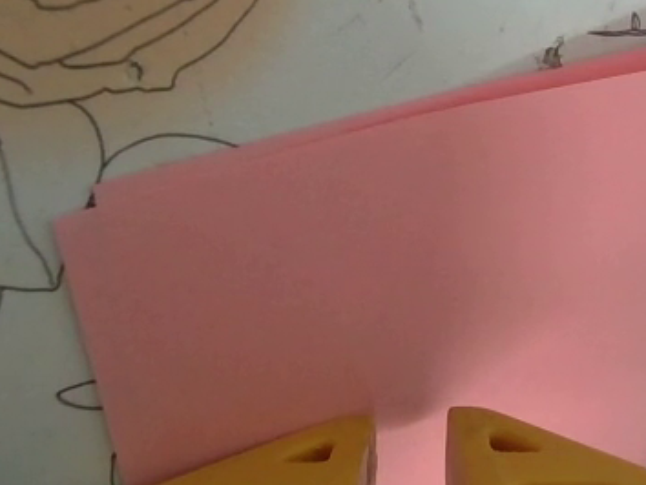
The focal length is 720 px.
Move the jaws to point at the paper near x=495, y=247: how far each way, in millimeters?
right by 11 mm; up by 25 mm
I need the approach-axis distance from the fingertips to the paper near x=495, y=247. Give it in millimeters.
about 9 mm
